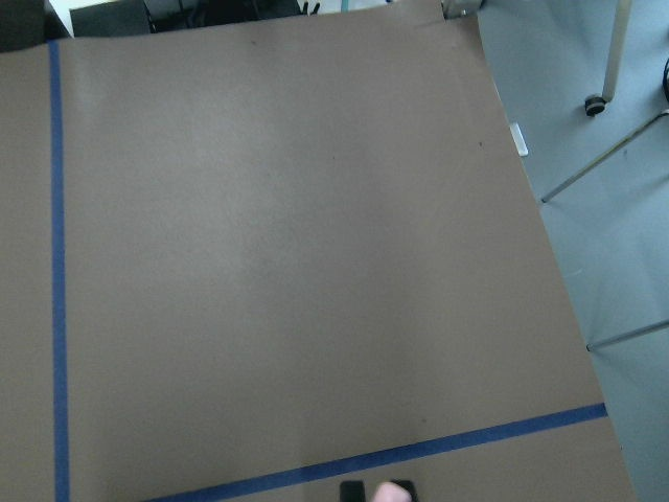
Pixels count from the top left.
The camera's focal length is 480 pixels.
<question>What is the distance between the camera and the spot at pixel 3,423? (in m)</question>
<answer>About 0.345 m.</answer>
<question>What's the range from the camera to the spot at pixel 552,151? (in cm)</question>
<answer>The depth is 146.3 cm.</answer>
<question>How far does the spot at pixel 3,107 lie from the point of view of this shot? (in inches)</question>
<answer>The spot at pixel 3,107 sits about 16.7 in away.</answer>
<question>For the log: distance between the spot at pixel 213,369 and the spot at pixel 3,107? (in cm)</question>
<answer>Somewhere around 30.2 cm.</answer>
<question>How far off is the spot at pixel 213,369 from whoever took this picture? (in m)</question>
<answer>Approximately 0.363 m.</answer>
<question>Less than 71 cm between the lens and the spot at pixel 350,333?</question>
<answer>Yes</answer>
